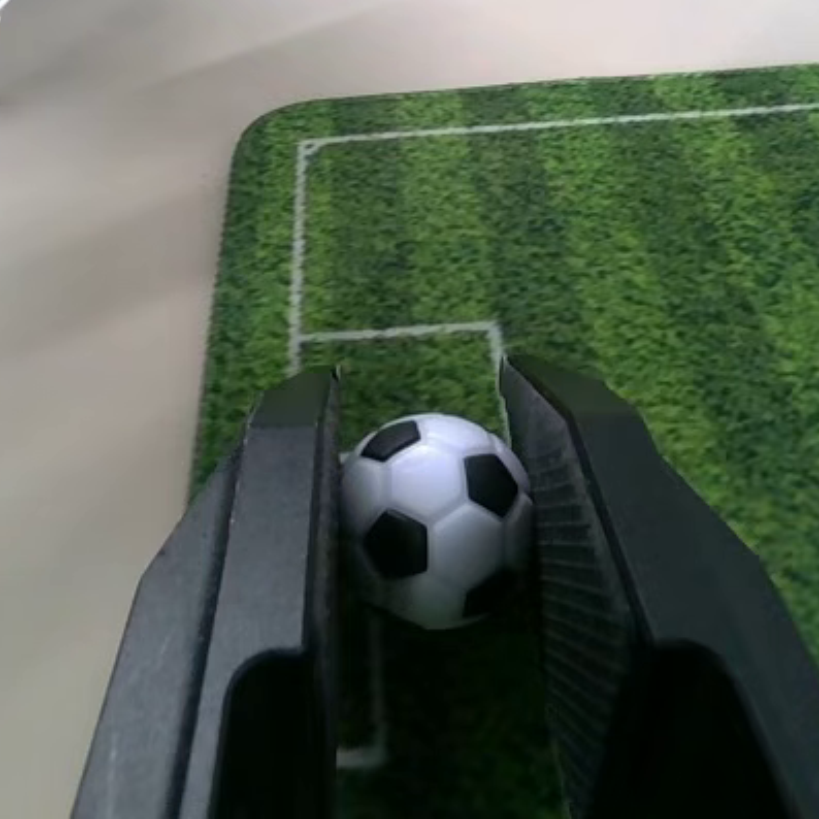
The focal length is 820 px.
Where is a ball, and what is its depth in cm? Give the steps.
Position in the image: (434, 489)
Opposite edges: (436, 415), (436, 628)
Apparent size = 628 - 415 = 213 px
Physical size ≈ 2.1 cm
Depth = focal length · physical size / apparent size = 820 · 2.1 / 213 = 8.1 cm
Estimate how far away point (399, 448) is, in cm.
8.3
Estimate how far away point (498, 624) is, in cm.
9.1
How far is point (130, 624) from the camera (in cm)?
6.1
